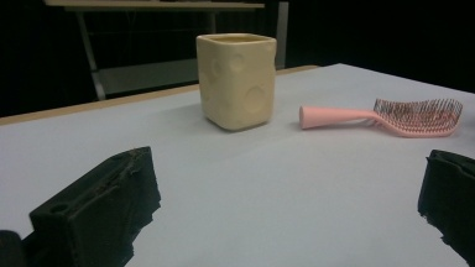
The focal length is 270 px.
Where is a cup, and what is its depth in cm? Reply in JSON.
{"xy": [238, 79], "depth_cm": 31.2}
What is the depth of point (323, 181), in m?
0.261
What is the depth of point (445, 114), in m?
0.368
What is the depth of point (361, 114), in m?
0.361
